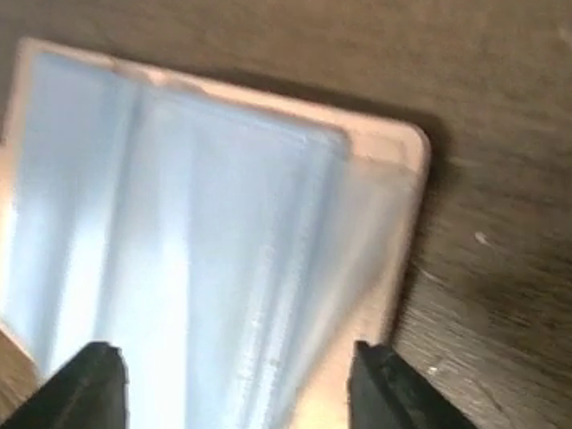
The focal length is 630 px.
Q1. Farther one, the point at 10,351 or the raised sleeves at 240,415?
A1. The point at 10,351

Q2. Depth to the point at 65,15, please.
A2. 199 millimeters

Q3. I'd like the distance from the camera to the point at 294,299.
A3. 136 millimeters

Q4. Which has the lower depth value, the point at 379,113 or the point at 8,116?
A4. The point at 379,113

